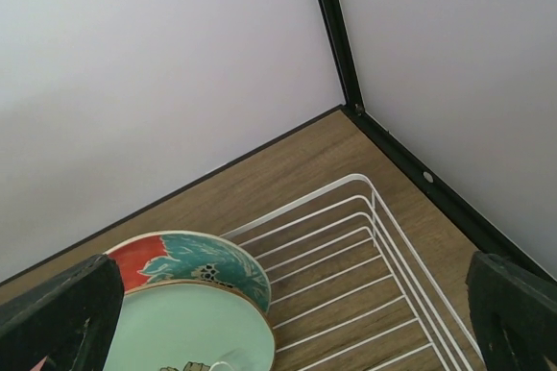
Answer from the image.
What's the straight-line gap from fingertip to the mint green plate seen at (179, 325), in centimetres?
Roughly 35.3 cm.
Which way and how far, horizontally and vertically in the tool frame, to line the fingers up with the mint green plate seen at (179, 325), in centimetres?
Left: 11.7 cm, down: 26.7 cm.
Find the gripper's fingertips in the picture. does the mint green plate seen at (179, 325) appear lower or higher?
Lower.
